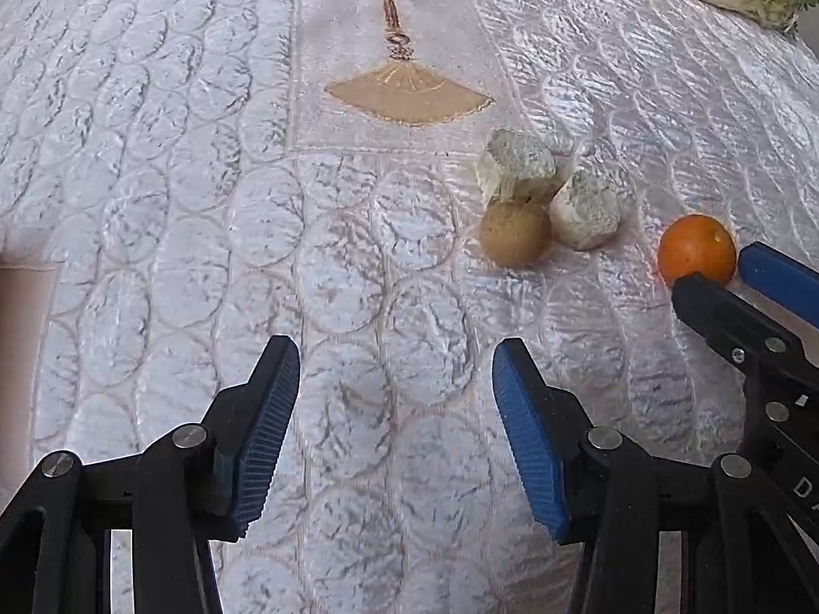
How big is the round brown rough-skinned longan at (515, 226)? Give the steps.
Real size ≈ 2.2 cm
Edge pixels: (515, 202), (515, 267)
Size in the image = 267 - 202 = 65 px
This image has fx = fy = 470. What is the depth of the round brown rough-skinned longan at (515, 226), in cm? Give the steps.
Distance = focal length * real size / size in the image = 470 * 2.2 / 65 = 15.9 cm
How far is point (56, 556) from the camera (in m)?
0.044
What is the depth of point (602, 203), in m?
0.165
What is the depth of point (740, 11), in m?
0.284
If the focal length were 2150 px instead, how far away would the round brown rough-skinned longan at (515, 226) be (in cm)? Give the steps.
Distance = focal length * real size / size in the image = 2150 * 2.2 / 65 = 72.8 cm
